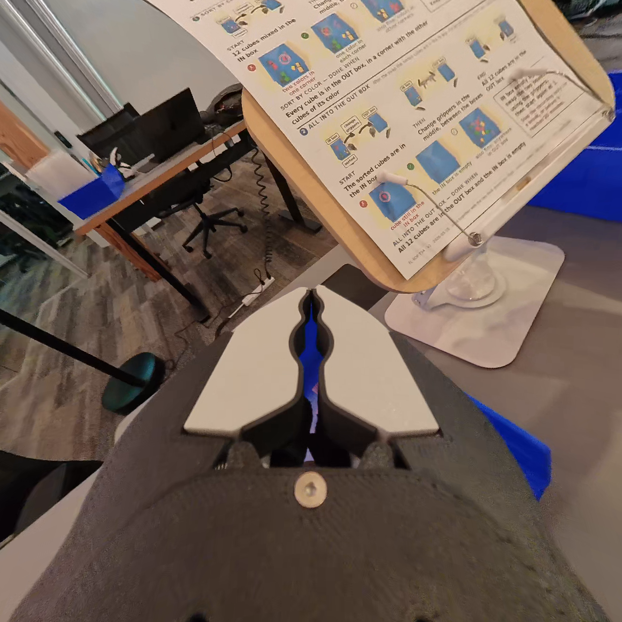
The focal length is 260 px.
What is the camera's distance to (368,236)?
214mm

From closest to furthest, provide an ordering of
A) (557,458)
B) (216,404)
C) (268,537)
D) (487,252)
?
(268,537), (216,404), (557,458), (487,252)

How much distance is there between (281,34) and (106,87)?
4.094 metres

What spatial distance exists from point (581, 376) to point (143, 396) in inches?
69.92

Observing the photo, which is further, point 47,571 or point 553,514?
point 553,514

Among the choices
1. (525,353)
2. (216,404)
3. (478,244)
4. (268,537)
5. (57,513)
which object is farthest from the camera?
(57,513)

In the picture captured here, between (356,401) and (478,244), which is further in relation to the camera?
(478,244)

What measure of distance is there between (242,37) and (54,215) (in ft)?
17.843

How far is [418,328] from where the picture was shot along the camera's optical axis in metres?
0.371

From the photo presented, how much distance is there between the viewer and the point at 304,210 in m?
2.256

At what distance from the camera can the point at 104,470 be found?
0.182ft

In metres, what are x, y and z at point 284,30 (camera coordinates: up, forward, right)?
(0.238, 0.222, -0.022)

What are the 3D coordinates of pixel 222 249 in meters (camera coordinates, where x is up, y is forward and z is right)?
(0.550, 2.352, -0.798)

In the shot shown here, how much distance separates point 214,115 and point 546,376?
1.794 m

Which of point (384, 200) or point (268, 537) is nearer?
point (268, 537)

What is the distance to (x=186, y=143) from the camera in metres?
1.375

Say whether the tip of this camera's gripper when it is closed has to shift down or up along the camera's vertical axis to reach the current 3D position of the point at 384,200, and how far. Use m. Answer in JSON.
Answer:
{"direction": "up", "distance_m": 0.082}

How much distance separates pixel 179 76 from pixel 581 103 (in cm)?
448.4

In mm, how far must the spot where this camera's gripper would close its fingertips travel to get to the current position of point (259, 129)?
156

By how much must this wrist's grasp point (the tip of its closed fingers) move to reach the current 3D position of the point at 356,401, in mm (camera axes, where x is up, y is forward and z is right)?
(-35, -73, 11)

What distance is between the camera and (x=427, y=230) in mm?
219

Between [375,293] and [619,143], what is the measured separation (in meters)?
0.482

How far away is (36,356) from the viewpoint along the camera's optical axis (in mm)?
2398

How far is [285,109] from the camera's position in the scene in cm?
21.1

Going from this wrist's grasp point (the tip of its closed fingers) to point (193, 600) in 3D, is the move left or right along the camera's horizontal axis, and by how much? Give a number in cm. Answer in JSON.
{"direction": "left", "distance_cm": 1.7}

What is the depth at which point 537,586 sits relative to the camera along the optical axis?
3.8 centimetres

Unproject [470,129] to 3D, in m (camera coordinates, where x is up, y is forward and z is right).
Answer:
(0.164, 0.236, 0.144)
